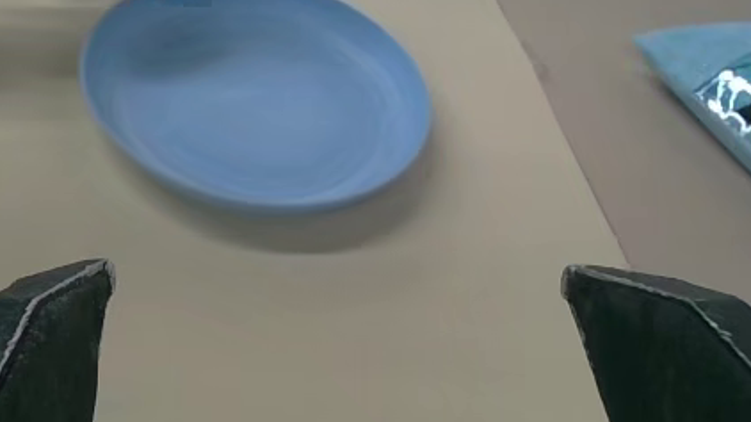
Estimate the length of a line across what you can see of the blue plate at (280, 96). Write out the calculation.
True size ≈ 19.0 cm
Endpoints: (81, 70), (432, 116)
Size in pixels = √((432 - 81)² + (116 - 70)²) = 354 px
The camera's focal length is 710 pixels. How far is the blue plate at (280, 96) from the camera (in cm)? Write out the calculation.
Depth = focal length × true size / size in pixels = 710 × 19.0 / 354 = 38.1 cm
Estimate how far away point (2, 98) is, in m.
0.357
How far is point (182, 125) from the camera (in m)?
0.370
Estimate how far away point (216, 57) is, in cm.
41.2
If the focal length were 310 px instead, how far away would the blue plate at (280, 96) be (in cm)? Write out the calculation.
Depth = focal length × true size / size in pixels = 310 × 19.0 / 354 = 16.6 cm
